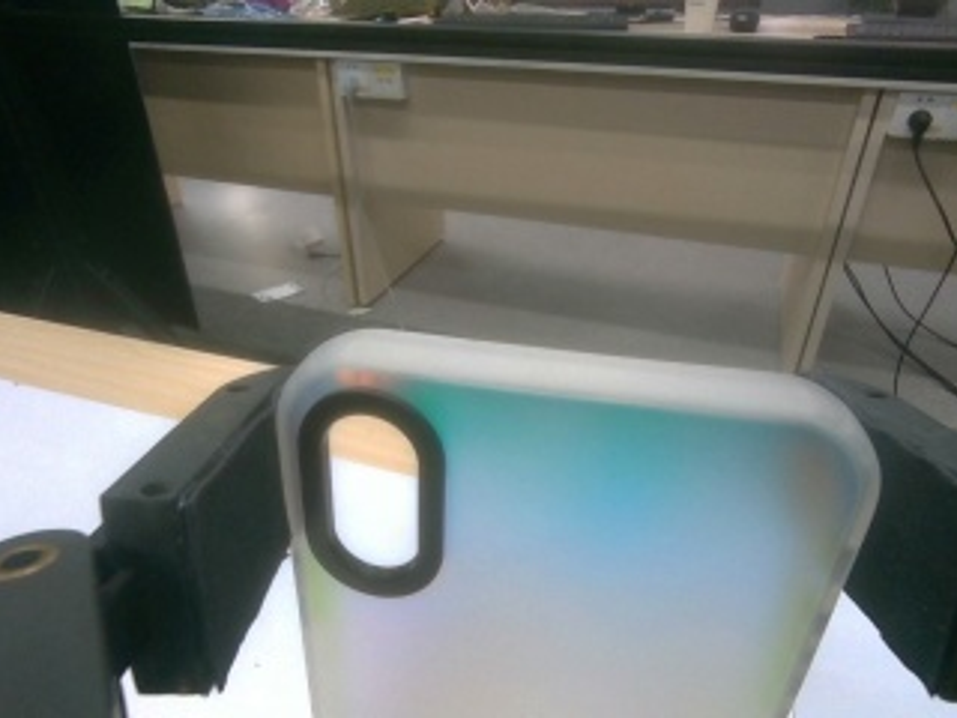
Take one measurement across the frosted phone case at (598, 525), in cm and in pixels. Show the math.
Real span ≈ 7.0 cm
Edges: (294, 525), (865, 525)
Span in the image = 865 - 294 = 571 px
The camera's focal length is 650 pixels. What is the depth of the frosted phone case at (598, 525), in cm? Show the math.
Distance = focal length · real span / span in the image = 650 · 7.0 / 571 = 8.0 cm
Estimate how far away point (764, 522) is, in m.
0.08
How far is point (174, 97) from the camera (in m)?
1.70
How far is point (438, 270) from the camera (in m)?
2.11
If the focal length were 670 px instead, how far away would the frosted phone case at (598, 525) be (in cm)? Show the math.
Distance = focal length · real span / span in the image = 670 · 7.0 / 571 = 8.2 cm
